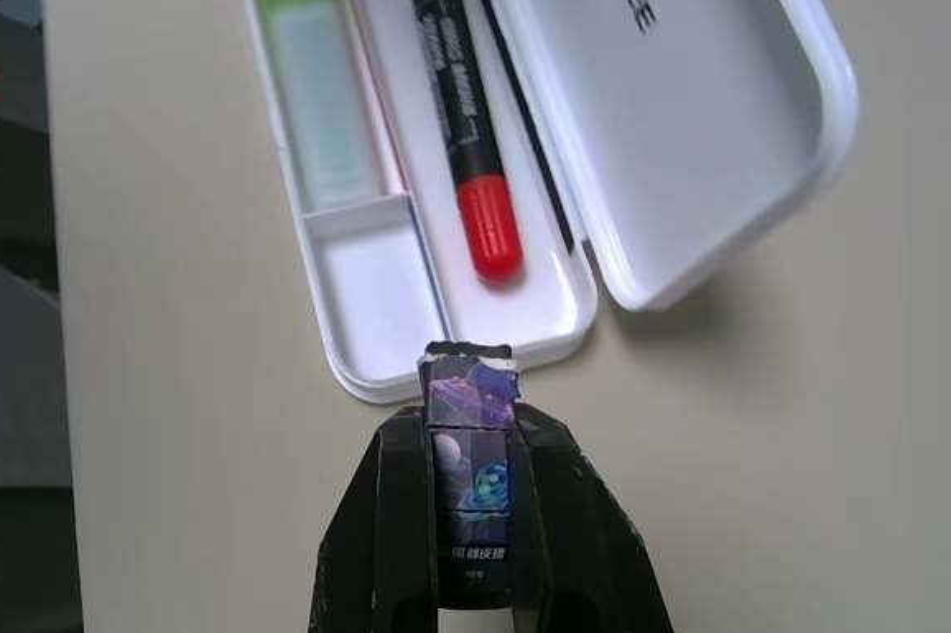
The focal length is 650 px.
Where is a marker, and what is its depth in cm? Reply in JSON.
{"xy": [484, 201], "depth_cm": 21.0}
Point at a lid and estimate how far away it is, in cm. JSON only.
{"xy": [700, 115], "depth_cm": 16.1}
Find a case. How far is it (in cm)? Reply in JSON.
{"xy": [667, 127], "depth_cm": 17.3}
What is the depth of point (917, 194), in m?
0.22
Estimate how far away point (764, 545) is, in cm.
19.7
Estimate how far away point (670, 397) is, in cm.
21.0
